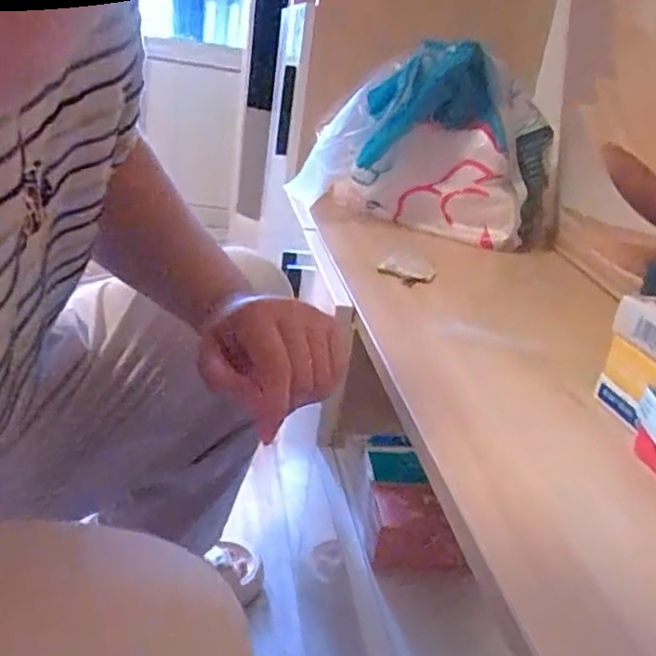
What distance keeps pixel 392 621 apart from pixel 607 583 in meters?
0.209

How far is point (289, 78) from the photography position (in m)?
1.233

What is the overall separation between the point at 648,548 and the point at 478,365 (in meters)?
0.206

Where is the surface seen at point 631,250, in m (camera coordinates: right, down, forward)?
(0.369, -0.094, 0.808)

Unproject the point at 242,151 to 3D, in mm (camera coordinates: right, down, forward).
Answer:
(-230, -471, 1779)

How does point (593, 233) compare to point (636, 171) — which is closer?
point (636, 171)

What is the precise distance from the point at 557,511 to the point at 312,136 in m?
0.895

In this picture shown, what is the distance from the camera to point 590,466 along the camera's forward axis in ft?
1.476

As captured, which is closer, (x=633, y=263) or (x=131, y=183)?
(x=131, y=183)

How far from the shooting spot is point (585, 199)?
0.917 meters

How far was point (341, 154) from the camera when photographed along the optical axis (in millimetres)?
967

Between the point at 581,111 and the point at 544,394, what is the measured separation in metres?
0.532

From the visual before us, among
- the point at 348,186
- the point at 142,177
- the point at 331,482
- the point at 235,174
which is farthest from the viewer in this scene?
the point at 235,174

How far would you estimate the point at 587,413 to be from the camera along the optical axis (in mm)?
525

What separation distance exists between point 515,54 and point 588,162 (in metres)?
0.347

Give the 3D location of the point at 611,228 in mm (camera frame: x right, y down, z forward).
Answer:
(363, -128, 850)

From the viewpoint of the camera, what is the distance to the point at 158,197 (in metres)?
0.483

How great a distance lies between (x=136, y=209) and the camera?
48.7 cm

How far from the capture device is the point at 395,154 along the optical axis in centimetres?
98.6

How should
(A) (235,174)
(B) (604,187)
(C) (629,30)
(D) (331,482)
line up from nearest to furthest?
(D) (331,482), (C) (629,30), (B) (604,187), (A) (235,174)

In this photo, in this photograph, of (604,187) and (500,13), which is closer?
(604,187)

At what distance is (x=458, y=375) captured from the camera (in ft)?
1.733

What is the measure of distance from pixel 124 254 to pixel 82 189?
0.315ft
